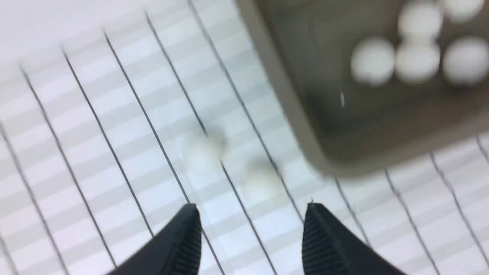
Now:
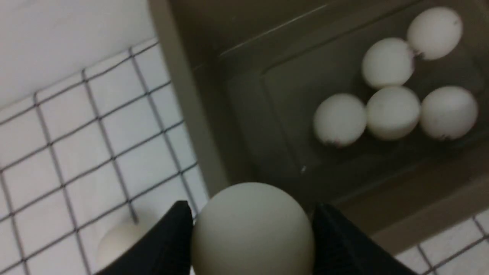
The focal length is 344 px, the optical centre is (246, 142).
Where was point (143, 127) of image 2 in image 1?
[209, 66]
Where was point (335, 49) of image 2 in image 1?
out of view
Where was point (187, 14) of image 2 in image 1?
out of view
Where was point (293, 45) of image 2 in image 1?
out of view
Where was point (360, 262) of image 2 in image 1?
on the gripper
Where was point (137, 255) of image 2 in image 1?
on the gripper
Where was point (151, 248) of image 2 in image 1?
on the gripper
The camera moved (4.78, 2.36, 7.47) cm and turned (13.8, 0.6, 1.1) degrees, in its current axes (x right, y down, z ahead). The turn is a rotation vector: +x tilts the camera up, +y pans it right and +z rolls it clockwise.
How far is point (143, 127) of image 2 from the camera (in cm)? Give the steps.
Match in image 1: (209, 66)
Lens distortion: small
Corrected for the turn = (209, 66) rotated by (-13.8, -0.6, -1.1) degrees = (206, 151)
Shift in x = 206 - 143 = 63 px
Pixels from centre = 206 - 246 = -40 px
Depth = (focal length · move right - pixels from centre · move ahead) / shift = (344 · 4.78 - (-40) · 7.47) / 63 = (1644.32 - (-298.8)) / 63 = 1943.12 / 63 = 30.8 cm
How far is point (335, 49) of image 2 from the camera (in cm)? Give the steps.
Match in image 1: out of view, so can't triangulate
Depth by eye ≈ 31.9 cm
